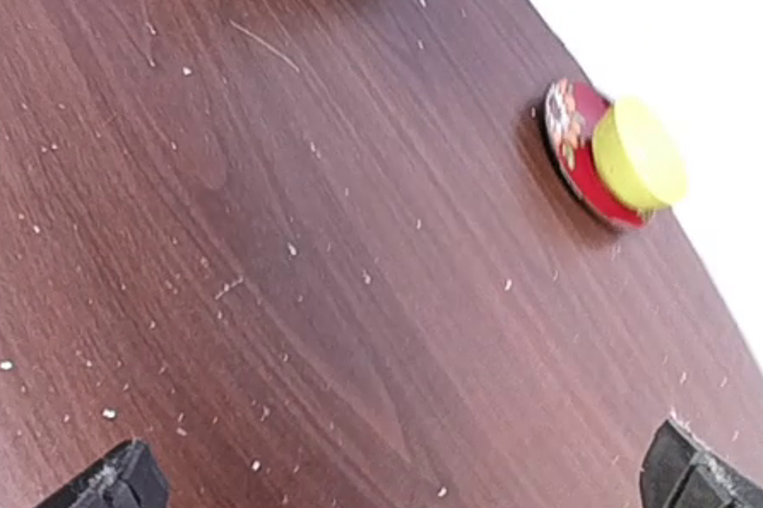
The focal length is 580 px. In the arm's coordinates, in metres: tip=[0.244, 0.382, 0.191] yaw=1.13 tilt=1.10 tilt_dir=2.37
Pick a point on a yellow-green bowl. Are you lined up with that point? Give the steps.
Yellow-green bowl: pixel (637, 158)
Going straight down, the gripper lands at: (188, 489)
Gap right in the picture ~ 0.318 m
Gap up in the picture ~ 0.263 m
Picture right, in the arm's axes = (cos(yaw), sin(yaw)) = (cos(1.13), sin(1.13)) = (0.427, 0.904)
Picture up, in the arm's axes = (-sin(yaw), cos(yaw)) = (-0.904, 0.427)
Move = gap right * picture right + gap up * picture up = 0.318 * (0.427, 0.904) + 0.263 * (-0.904, 0.427) = (-0.102, 0.400) m
New position = tip + move = (0.244, 0.382) + (-0.102, 0.400) = (0.142, 0.782) m
Distance to move = sqrt((-0.102)**2 + 0.400**2) = 0.413 m
Lined up (within 0.02 m)? 0.413 >= 0.02, so no
